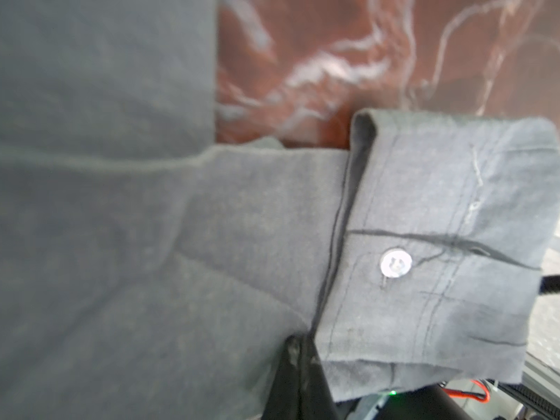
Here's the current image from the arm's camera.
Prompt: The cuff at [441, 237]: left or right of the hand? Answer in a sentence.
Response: Relative to the gripper, the cuff at [441, 237] is on the right.

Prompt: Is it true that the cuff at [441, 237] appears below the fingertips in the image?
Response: No.

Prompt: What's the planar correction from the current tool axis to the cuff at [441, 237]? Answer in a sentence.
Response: The in-plane displacement from the gripper axis to the cuff at [441, 237] amounts to 2.1 in to the right and 1.7 in up.

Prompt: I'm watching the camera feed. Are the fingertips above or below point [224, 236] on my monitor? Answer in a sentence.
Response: The fingertips appear below point [224, 236] in the picture.

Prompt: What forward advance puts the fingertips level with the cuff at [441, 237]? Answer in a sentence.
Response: Ignoring sideways offset, the cuff at [441, 237] is ahead of the fingertips along the tool axis by 0.3 in.

